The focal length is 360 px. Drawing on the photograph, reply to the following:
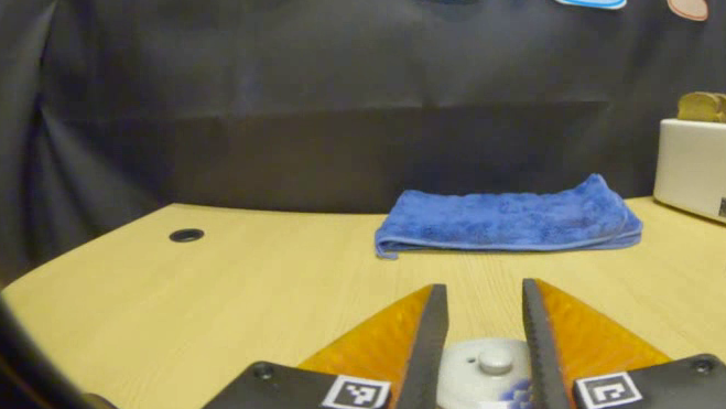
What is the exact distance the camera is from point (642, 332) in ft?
0.70

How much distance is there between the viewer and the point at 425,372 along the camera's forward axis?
0.09 m

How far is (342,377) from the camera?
0.08 meters

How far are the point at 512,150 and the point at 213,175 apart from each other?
553 mm

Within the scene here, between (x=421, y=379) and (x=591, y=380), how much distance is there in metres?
0.04

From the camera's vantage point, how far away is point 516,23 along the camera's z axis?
0.45m

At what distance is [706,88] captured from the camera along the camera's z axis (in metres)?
0.43

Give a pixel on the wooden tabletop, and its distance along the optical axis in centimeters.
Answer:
(266,282), 40.2 centimeters

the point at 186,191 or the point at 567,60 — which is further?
the point at 186,191

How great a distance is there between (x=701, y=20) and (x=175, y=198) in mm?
1221

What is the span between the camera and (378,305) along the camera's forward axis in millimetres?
345

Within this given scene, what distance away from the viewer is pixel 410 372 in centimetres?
8.7

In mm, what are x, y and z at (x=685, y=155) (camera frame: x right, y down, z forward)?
(517, -64, 390)

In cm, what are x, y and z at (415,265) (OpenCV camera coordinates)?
(6.1, 8.5, 42.6)

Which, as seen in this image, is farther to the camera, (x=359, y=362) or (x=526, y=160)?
(x=526, y=160)

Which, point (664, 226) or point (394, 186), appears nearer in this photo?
point (664, 226)

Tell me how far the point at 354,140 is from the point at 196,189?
359mm

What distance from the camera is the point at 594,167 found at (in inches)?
20.47
